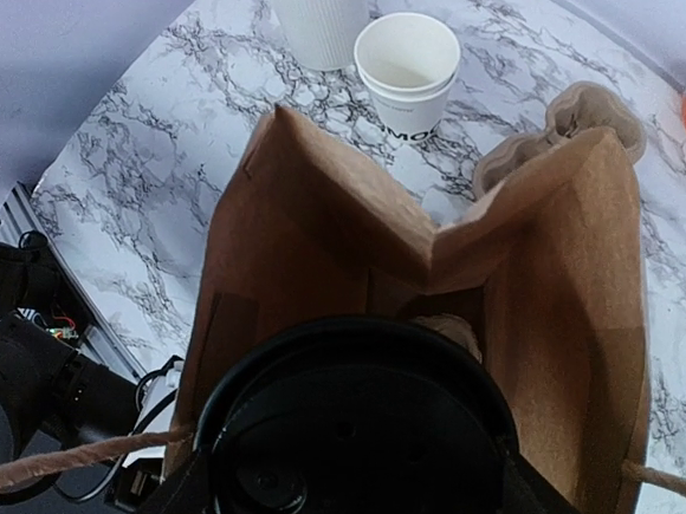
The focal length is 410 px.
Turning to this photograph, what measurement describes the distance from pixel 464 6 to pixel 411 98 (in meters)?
0.264

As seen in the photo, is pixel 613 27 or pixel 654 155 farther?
pixel 613 27

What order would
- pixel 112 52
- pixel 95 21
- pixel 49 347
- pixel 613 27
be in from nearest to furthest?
pixel 49 347 < pixel 613 27 < pixel 95 21 < pixel 112 52

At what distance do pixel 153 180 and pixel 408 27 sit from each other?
34.8 cm

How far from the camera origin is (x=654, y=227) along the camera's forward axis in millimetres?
363

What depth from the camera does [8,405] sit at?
0.117 meters

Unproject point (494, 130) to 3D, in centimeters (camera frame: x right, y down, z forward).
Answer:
(16.6, -13.9, 41.3)

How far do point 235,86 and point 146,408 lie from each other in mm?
411

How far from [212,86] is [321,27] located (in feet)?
0.584

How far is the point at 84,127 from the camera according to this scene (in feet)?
1.692

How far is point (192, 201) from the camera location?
1.487 feet

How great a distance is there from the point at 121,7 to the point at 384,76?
445 millimetres

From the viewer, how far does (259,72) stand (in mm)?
476

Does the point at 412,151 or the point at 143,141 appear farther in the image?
the point at 143,141

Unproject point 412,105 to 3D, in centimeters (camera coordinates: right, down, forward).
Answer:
(5.8, -12.8, 32.5)

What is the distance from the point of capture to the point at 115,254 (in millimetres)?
459

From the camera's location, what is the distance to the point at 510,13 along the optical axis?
44.1 centimetres

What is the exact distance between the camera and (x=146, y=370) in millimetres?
423

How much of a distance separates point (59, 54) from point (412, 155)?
0.532 m

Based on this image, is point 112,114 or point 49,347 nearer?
point 49,347

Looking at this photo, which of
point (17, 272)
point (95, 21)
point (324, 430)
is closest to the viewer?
point (324, 430)

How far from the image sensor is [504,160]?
0.361 metres

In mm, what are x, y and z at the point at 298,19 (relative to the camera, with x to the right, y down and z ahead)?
(-46, -248, 375)
